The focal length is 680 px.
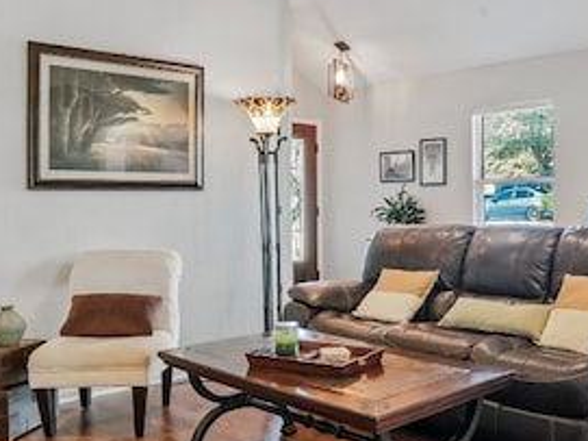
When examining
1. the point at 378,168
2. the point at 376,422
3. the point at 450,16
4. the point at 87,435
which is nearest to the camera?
the point at 376,422

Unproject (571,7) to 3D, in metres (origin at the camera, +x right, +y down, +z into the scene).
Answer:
(2.26, -1.73, 5.26)

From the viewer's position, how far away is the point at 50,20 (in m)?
4.26

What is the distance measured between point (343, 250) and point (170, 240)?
369cm

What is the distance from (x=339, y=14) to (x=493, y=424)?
14.7ft

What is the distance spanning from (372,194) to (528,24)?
9.07 feet

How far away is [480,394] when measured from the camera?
260 cm

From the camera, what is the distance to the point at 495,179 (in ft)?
21.7

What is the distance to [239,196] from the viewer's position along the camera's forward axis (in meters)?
5.14

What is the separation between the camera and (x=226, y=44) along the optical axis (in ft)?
16.5

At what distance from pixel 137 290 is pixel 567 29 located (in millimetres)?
4072

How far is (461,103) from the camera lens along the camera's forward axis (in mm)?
6840

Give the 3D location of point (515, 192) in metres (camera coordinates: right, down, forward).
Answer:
(2.17, -0.28, 6.47)

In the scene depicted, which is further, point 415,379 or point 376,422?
point 415,379

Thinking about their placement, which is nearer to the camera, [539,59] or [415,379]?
[415,379]

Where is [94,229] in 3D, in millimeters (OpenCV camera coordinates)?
(-1230, 44, 4473)

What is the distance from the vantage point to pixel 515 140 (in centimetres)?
643

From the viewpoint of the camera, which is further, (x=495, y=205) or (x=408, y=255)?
(x=495, y=205)

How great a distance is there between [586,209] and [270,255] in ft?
9.41

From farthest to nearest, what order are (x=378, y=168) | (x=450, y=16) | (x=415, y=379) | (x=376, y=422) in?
(x=378, y=168), (x=450, y=16), (x=415, y=379), (x=376, y=422)

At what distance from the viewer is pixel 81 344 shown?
148 inches

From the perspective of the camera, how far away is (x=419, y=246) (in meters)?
4.45

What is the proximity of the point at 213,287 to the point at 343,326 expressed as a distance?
133cm
